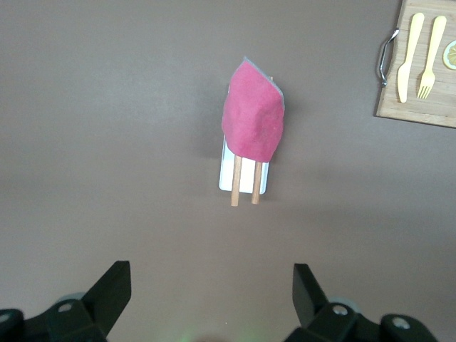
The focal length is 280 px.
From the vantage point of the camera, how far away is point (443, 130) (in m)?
0.59

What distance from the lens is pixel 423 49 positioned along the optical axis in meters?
0.56

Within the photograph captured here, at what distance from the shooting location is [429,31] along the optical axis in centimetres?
55.1

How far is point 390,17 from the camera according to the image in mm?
566

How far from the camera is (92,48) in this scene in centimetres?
60.5

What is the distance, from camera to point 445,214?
61.6cm

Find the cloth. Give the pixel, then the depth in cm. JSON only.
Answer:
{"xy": [253, 117], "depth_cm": 46.7}

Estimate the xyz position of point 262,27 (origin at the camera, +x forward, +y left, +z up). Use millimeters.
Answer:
(581, -68, 312)

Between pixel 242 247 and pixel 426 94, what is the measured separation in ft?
1.69

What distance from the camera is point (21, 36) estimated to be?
1.995 ft

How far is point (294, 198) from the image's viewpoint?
0.63m

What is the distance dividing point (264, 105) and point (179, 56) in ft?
0.85

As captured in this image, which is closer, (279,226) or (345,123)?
(345,123)

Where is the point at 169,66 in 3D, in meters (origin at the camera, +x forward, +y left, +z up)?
(0.602, 0.134, 0.237)

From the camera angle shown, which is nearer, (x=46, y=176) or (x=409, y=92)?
(x=409, y=92)

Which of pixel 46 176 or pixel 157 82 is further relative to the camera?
pixel 46 176

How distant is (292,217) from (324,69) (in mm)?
333

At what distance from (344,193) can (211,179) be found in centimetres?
30.5
